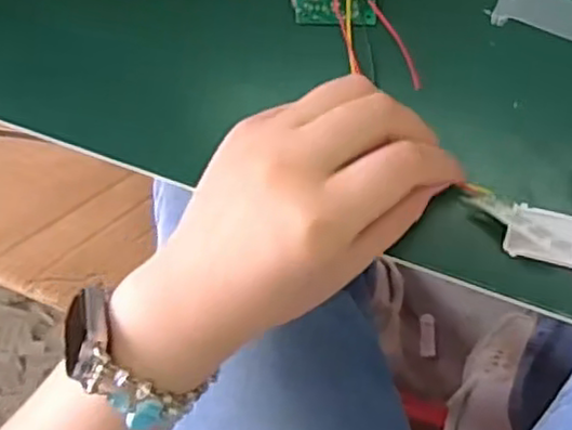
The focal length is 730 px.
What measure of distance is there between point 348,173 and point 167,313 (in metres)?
0.089

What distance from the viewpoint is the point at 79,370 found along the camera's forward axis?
28.3 centimetres

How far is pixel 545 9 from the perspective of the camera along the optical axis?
0.297 meters

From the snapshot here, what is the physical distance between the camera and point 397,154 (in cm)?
24.7

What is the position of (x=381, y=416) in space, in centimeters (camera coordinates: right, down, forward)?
(7.0, 14.3, 52.6)

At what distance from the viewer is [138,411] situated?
0.942 ft

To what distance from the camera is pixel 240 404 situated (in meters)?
0.493

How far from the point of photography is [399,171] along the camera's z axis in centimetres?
24.8

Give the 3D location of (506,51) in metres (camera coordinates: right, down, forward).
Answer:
(0.095, -0.070, 0.301)

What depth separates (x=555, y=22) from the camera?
296mm

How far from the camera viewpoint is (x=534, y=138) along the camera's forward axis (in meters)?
0.297

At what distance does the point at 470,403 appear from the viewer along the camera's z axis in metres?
0.721

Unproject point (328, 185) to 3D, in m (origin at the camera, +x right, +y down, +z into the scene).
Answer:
(0.015, -0.010, 0.243)
